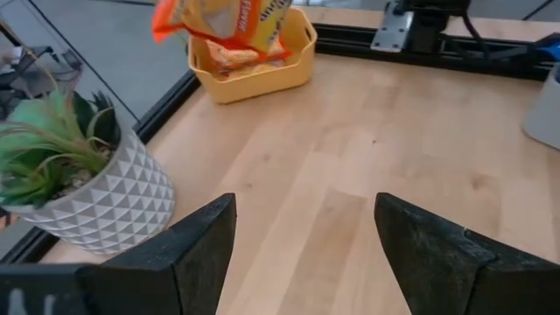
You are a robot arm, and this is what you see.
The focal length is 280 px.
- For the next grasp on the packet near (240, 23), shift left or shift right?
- Left.
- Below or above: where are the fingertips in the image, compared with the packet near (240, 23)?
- Below.
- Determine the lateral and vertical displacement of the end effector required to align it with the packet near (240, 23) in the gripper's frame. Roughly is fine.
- Left: 0.05 m, then up: 0.08 m.
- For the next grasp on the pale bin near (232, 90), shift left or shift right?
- Left.
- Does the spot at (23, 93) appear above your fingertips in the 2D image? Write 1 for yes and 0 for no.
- 1.
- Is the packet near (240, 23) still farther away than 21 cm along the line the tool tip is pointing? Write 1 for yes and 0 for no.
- 0
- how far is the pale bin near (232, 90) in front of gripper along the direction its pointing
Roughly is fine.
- About 0.37 m.
